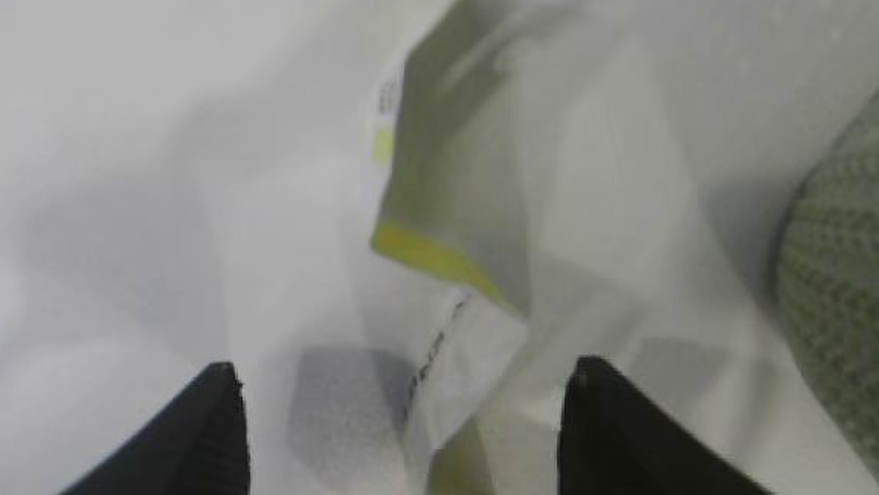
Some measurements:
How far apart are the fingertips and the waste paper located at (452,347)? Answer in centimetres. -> 1.8 cm.
